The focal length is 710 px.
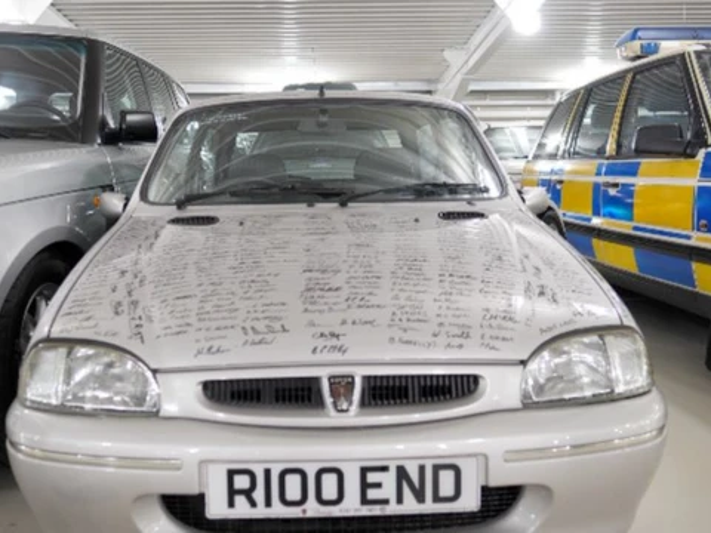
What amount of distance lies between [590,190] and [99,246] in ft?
9.70

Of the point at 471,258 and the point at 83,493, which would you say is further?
the point at 471,258

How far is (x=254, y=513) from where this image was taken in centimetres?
131

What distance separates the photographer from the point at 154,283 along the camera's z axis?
1670mm

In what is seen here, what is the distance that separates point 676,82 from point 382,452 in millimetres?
2788

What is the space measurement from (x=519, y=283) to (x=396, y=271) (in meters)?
0.29

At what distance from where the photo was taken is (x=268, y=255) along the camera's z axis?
181cm

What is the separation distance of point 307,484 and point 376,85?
14554mm

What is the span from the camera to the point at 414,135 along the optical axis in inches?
101

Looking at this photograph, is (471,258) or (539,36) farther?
(539,36)

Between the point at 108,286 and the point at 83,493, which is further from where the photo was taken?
the point at 108,286

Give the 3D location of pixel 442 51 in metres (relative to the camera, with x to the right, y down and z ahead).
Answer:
(1.58, -3.95, 13.03)

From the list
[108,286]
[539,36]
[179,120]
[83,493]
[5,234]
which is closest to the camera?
[83,493]

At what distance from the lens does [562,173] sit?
4.49m

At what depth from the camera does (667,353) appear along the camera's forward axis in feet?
11.6

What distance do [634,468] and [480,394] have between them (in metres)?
0.33

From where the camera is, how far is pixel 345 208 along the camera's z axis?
7.21 feet

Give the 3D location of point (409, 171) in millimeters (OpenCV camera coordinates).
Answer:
(185, -329, 2442)

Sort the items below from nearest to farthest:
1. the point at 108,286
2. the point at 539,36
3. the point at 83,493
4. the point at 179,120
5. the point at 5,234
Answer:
the point at 83,493
the point at 108,286
the point at 5,234
the point at 179,120
the point at 539,36

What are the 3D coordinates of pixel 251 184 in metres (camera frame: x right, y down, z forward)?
(-0.35, -0.27, 2.33)

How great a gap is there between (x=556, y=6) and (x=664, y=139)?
8.19 metres

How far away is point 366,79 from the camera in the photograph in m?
15.1

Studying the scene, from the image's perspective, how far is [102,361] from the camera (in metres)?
1.42
